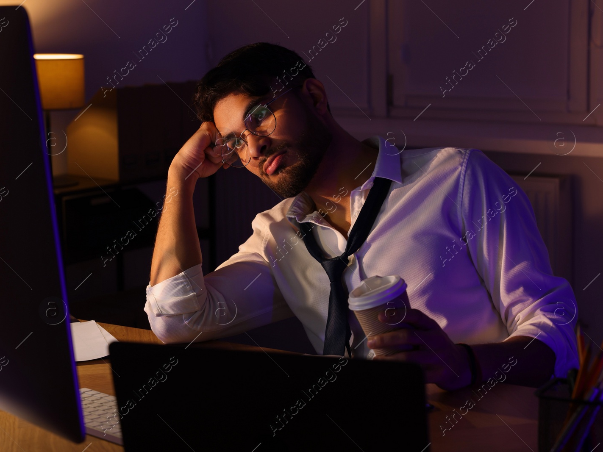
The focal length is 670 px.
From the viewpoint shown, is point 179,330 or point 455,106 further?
point 455,106

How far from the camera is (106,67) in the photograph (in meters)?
3.38

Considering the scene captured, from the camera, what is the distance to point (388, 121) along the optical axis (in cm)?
323

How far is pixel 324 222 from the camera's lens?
1.57m

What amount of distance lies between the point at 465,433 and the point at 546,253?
59 cm

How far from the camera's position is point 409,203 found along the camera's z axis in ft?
4.90

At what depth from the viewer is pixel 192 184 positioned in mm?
1673

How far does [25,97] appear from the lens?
0.53m

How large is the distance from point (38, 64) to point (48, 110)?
22cm

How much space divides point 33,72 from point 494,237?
1104 mm

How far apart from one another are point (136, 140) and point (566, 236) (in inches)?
76.0

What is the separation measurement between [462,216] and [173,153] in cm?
207

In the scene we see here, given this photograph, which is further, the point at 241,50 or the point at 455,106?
the point at 455,106

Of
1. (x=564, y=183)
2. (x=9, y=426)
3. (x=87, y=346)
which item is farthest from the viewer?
(x=564, y=183)

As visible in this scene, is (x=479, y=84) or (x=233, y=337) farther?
(x=233, y=337)

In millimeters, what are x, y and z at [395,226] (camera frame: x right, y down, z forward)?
(209, 2, 1496)

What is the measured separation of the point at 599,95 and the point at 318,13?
1.41m

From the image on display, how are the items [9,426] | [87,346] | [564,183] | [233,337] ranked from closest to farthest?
[9,426], [87,346], [564,183], [233,337]

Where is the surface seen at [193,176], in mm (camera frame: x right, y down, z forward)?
(-268, -123, 1663)

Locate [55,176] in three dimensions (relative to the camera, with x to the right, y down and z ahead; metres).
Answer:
(-1.17, -0.24, 3.20)

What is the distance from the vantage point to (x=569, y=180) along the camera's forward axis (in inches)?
108

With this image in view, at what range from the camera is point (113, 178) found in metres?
3.04

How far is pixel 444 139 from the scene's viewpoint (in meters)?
2.84
